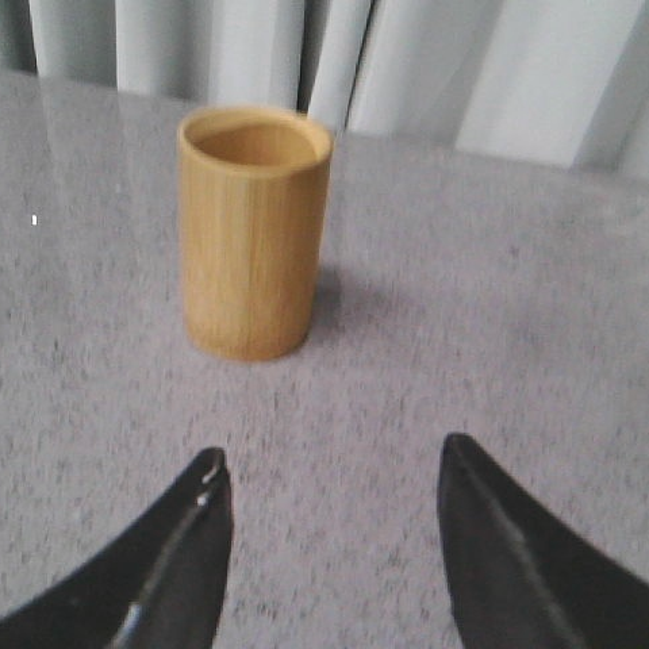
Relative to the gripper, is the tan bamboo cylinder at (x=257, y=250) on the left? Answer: Yes.
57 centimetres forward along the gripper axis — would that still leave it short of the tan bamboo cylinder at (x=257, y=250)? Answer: No.
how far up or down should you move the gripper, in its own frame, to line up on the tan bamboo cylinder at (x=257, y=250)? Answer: 2.1 centimetres down.
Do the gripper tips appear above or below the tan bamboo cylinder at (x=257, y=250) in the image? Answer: Below.
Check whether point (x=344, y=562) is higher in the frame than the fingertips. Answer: No.
